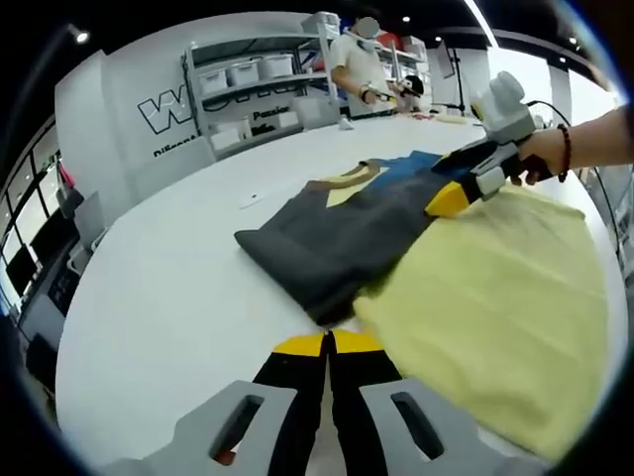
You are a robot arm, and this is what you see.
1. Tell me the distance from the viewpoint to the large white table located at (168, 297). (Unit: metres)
0.169
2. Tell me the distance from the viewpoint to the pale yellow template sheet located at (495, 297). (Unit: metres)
0.109
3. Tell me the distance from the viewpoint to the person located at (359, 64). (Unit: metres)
1.036
